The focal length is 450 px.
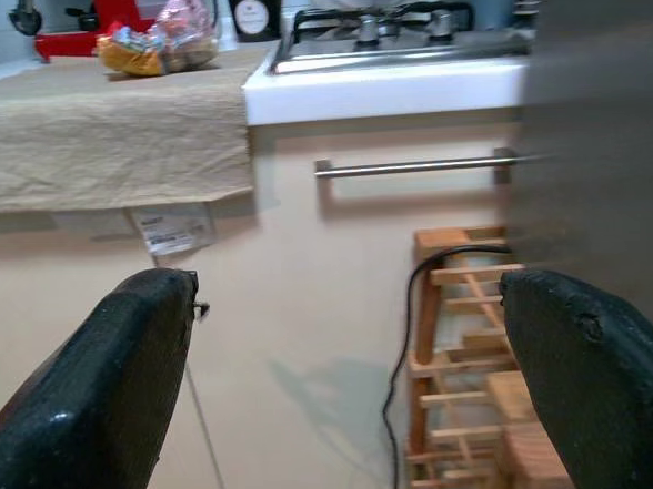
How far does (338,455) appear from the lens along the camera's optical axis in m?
0.675

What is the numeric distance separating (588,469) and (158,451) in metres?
0.073

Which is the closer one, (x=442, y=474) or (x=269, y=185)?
(x=269, y=185)

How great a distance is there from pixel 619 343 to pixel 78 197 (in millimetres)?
470

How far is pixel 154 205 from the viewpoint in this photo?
0.450 meters

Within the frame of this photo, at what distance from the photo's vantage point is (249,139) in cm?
43.3

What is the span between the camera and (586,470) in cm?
7.4

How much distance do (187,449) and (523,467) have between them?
55.5cm

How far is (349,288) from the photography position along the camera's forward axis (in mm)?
524

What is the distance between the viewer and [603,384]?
69mm

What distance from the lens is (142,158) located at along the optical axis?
420mm

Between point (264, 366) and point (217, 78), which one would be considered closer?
point (217, 78)

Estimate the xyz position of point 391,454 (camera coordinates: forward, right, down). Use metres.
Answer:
(0.680, 0.097, 0.316)

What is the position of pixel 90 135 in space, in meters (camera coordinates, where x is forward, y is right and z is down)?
(0.409, -0.220, -0.101)

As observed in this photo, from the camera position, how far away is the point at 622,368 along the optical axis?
65 millimetres

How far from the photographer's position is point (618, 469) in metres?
0.067

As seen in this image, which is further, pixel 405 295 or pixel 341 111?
pixel 405 295

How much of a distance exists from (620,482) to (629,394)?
1.4cm

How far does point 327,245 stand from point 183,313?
1.337 ft

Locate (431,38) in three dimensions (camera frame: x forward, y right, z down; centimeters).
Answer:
(47.2, 11.1, -21.9)

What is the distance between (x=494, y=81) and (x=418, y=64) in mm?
76
